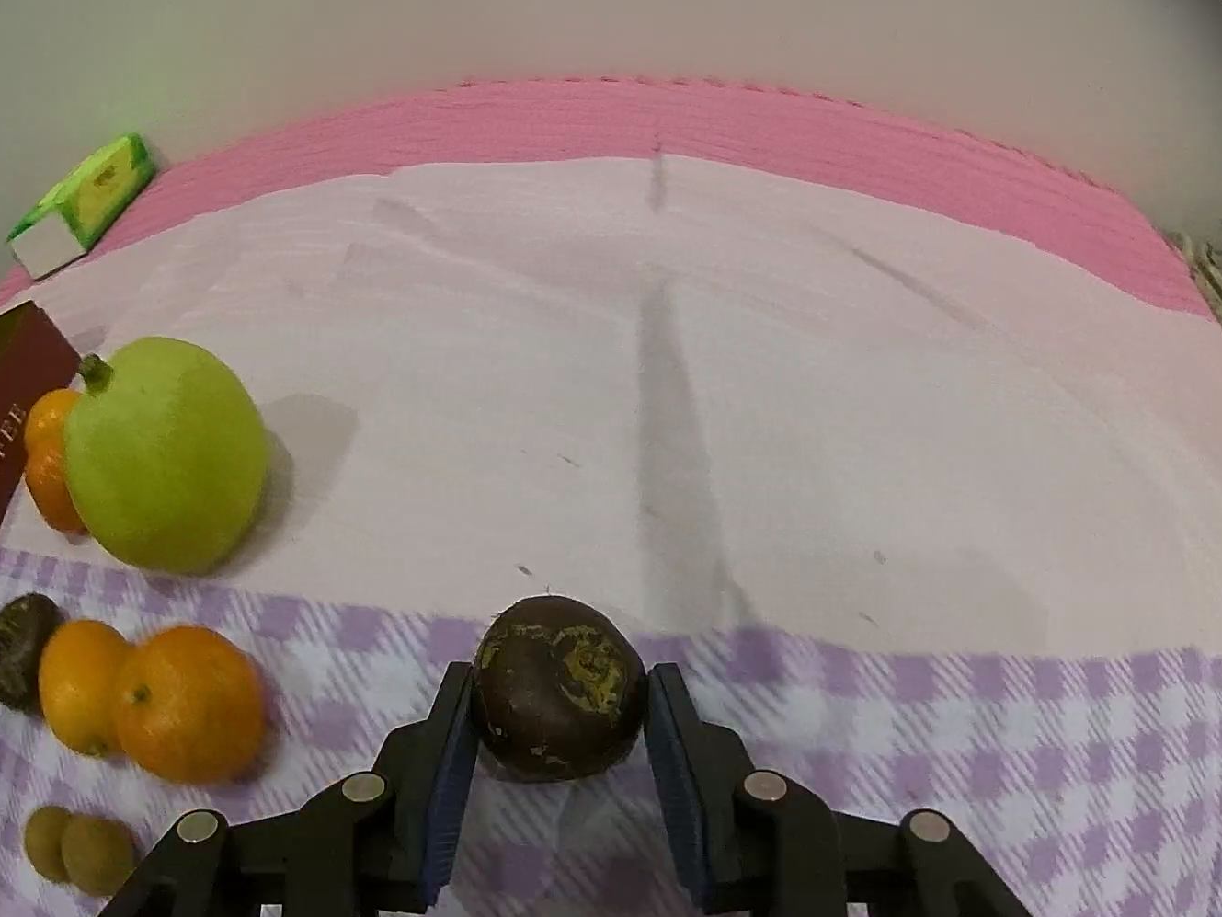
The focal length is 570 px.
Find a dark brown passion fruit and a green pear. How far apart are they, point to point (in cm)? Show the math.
Dark brown passion fruit: pixel (561, 689), depth ≈ 10.1 cm
Green pear: pixel (165, 454), depth ≈ 11.3 cm
Gap in the image plane ≈ 10.8 cm
Depth gap = 11.3 - 10.1 = 1.2 cm
Distance = √(gap in the image plane² + depth gap²) = √(10.8² + 1.2²) = 10.9 cm
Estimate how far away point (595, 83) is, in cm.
29.4
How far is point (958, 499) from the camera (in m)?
0.139
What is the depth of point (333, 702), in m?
0.128
